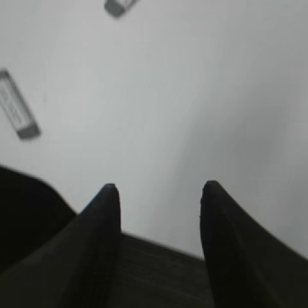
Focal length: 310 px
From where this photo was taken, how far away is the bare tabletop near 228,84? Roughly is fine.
27 cm
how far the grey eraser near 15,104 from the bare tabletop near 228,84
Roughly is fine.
18 cm
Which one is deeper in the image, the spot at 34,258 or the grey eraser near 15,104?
the grey eraser near 15,104
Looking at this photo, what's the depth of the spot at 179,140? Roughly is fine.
27 cm
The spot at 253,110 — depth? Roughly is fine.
27 cm
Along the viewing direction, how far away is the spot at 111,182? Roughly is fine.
28 cm
